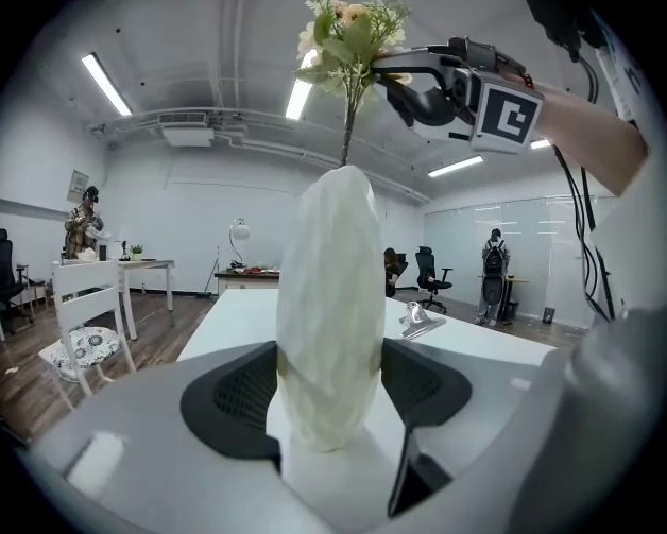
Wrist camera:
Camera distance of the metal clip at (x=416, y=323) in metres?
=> about 0.34 m
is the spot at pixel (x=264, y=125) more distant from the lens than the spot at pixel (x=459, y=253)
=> no
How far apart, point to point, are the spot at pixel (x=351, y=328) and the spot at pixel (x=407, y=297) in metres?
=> about 3.91 m
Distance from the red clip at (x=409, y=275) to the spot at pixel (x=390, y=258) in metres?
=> not in view
